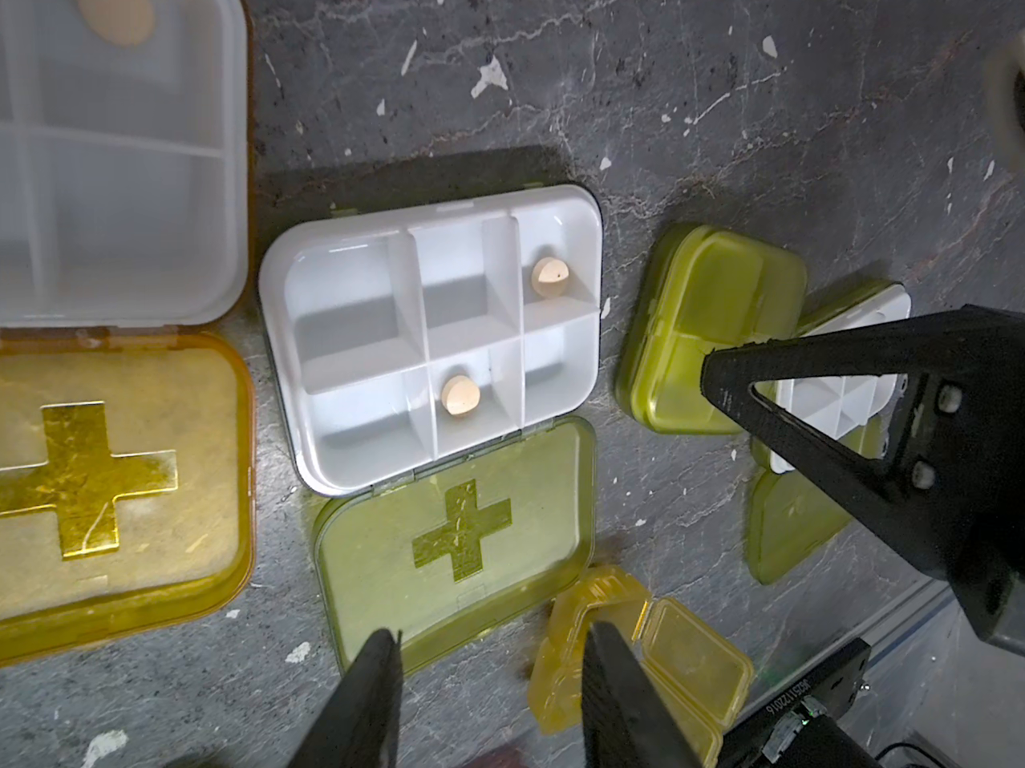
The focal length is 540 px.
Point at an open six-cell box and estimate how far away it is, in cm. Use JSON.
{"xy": [431, 333], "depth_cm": 13.8}
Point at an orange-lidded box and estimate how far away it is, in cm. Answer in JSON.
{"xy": [41, 491], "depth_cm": 11.6}
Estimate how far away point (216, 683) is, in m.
0.156
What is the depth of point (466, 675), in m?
0.210
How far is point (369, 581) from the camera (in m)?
0.166
